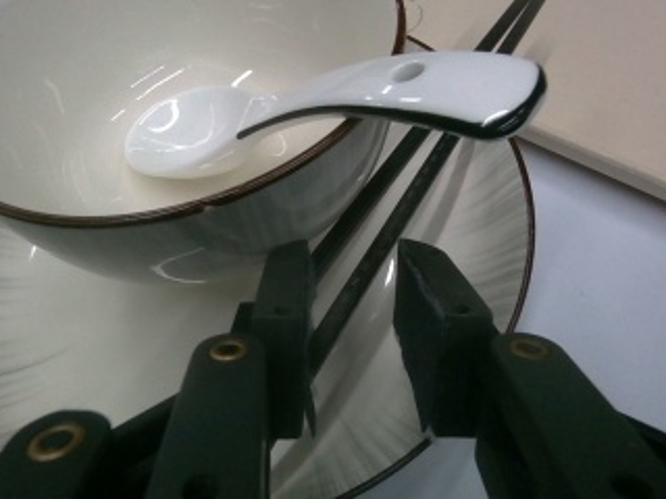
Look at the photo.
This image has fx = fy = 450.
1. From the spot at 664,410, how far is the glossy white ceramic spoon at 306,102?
approx 12.9 cm
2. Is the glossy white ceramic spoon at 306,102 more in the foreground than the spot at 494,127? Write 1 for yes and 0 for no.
0
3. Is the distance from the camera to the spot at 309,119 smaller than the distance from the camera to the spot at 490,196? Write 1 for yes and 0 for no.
1
